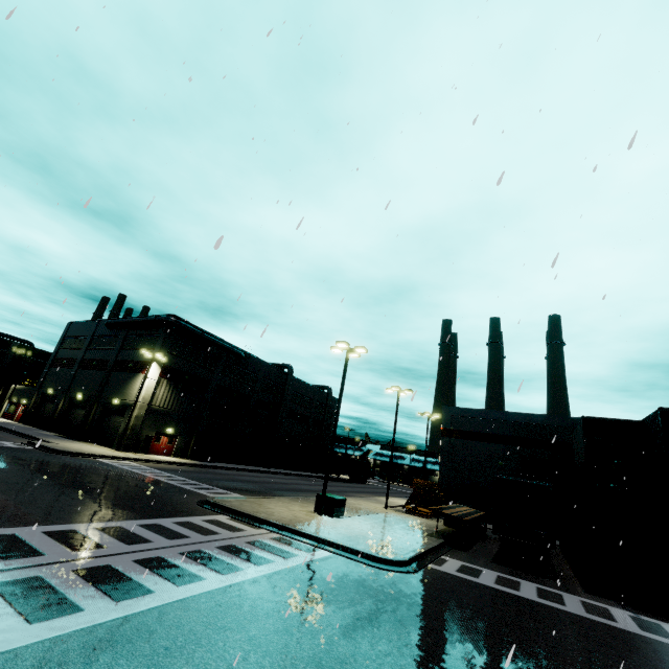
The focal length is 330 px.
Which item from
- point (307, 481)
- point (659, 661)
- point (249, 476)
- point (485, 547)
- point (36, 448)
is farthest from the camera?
point (307, 481)

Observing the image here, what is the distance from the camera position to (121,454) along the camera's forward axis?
30609 millimetres

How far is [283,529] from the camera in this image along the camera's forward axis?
46.6 feet

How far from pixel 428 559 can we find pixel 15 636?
44.3 feet

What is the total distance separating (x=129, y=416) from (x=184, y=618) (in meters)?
31.9

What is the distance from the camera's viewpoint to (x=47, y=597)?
6145mm

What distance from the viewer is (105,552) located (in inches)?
341

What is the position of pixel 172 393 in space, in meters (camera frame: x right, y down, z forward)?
(-18.24, 6.67, 37.78)

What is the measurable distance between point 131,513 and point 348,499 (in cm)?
2041

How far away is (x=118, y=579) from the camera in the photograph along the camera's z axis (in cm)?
734

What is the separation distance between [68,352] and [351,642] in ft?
180

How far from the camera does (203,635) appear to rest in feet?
19.4

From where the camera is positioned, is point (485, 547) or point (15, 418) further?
point (15, 418)

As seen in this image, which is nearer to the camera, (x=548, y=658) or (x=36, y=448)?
(x=548, y=658)

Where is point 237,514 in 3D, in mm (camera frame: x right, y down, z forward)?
(-4483, 8360, 15508)

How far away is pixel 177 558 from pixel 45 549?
3.06 meters

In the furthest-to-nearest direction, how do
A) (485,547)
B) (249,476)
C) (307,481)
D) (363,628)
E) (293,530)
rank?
(307,481), (249,476), (485,547), (293,530), (363,628)

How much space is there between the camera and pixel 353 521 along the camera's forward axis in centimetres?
1888

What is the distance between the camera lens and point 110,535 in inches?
391

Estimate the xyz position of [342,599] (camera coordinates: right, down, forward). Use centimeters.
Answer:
(20, 678, 855)

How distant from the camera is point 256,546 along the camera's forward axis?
1166cm

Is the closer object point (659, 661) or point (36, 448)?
point (659, 661)

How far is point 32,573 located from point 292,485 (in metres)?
29.7
